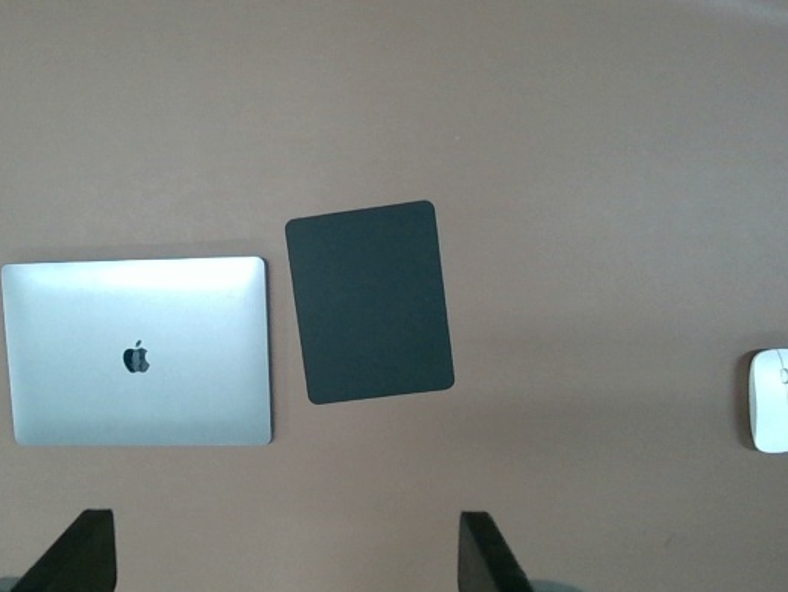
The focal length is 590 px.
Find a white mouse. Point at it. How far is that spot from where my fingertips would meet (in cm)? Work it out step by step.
Where the fingertips would meet: pixel (286, 542), depth ≈ 16.4 cm
White mouse: pixel (776, 367), depth ≈ 60.5 cm
Forward = object depth − fingertip depth = 60.5 − 16.4 = 44.1 cm
Right of the fingertips ≈ 48.4 cm
Down from the fingertips ≈ -1.3 cm
Total distance = √(forward² + right² + down²) = √(44.1² + 48.4² + (-1.3)²) = 65.5 cm
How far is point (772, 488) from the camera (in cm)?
64.2
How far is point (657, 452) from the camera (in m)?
0.646
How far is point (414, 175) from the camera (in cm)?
63.3
